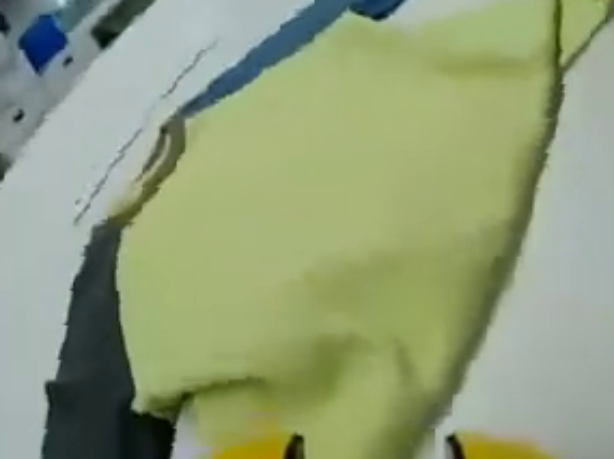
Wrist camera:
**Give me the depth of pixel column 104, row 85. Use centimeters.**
76.2 centimeters

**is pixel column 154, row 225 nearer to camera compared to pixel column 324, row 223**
No

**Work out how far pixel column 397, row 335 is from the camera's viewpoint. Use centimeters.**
16.9 centimeters

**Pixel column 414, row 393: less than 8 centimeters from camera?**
No

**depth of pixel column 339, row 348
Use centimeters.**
17.2 centimeters

